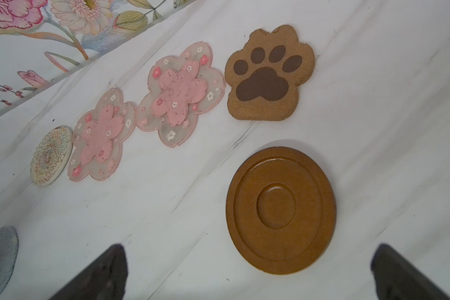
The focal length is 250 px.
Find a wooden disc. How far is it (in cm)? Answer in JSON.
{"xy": [281, 210], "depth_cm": 24.0}
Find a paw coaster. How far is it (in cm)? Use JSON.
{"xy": [268, 73], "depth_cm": 30.4}
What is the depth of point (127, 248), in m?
0.311
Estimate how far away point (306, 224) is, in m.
0.224
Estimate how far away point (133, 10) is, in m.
0.489
